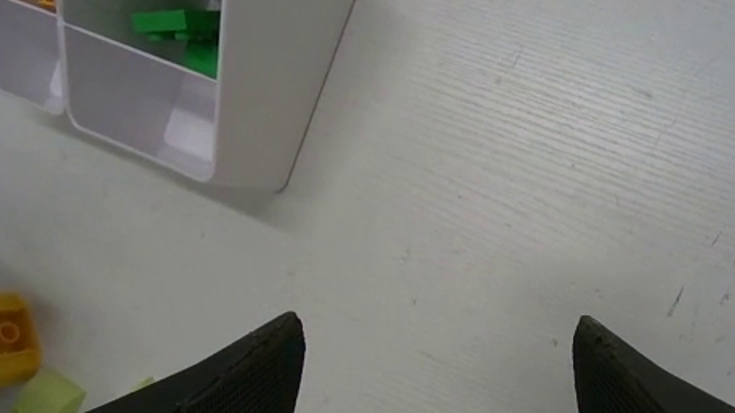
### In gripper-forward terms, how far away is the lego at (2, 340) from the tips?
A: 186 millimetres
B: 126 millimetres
B: 126 millimetres

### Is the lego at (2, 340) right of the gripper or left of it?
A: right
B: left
B: left

